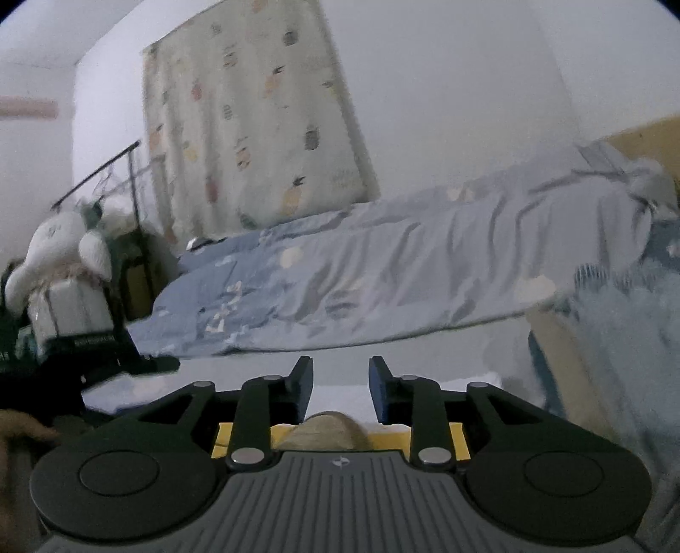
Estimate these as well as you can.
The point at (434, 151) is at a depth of 119 centimetres.
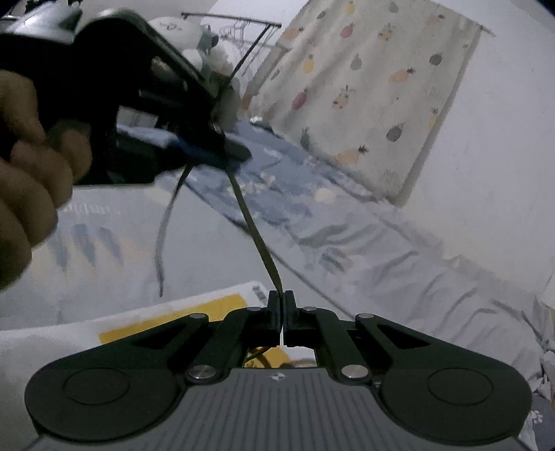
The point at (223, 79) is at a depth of 138 centimetres.
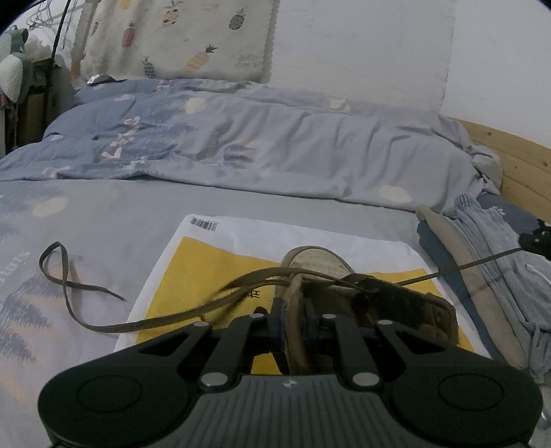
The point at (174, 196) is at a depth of 43 centimetres.
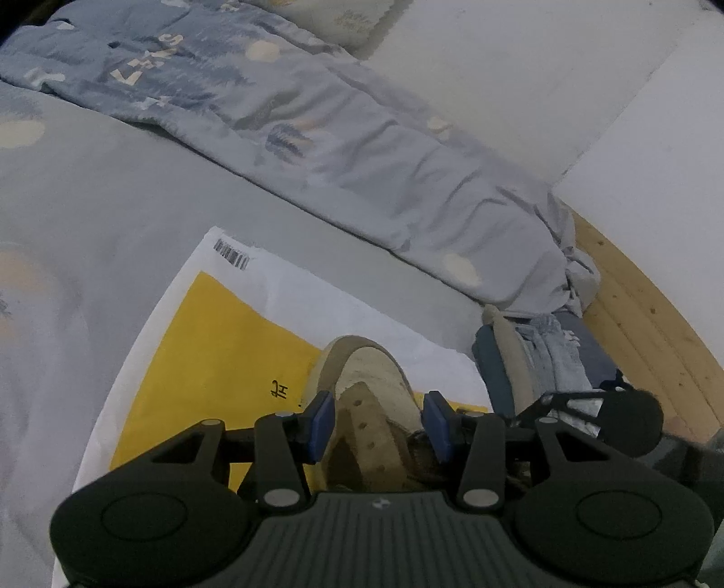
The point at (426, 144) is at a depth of 78 centimetres.
